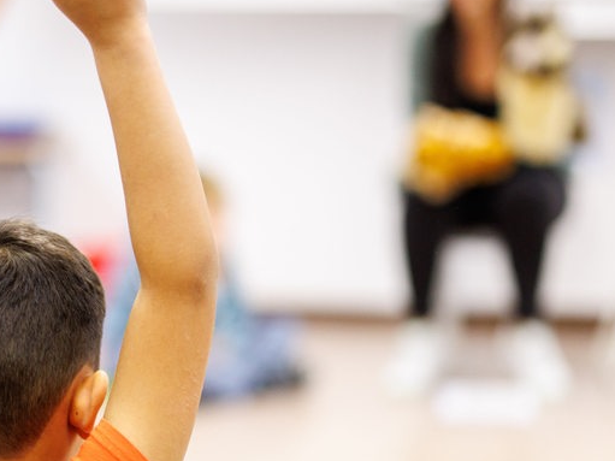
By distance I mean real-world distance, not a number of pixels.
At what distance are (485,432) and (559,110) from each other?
108cm

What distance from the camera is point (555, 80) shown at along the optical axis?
4.10 m

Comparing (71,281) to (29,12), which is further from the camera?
(29,12)

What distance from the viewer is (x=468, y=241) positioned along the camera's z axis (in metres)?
4.93

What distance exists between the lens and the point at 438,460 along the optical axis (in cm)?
327

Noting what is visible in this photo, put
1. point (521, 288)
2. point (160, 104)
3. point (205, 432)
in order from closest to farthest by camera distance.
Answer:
point (160, 104), point (205, 432), point (521, 288)

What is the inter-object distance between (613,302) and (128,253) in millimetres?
1789

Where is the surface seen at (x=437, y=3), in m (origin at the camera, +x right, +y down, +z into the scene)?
(0.44, -0.77, 4.80)

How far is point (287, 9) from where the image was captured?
16.0 feet

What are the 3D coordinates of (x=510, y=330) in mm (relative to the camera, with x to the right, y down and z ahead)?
(702, 350, 4852)

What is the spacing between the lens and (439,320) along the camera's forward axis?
4.88 metres

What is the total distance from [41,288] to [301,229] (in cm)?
417

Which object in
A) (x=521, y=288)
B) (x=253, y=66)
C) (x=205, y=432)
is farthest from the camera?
(x=253, y=66)

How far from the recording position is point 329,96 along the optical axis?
16.3 ft

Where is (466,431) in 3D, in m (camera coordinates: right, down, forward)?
(0.40, 0.52, 3.55)

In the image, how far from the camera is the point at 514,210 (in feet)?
13.5

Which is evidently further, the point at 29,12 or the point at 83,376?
the point at 29,12

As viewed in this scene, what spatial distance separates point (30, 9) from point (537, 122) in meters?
2.04

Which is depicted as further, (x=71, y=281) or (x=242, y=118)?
(x=242, y=118)

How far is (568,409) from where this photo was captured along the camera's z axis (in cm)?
380

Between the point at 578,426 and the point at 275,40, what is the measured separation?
1980 mm

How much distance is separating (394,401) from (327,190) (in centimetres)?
133

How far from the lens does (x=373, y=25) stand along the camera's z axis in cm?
494
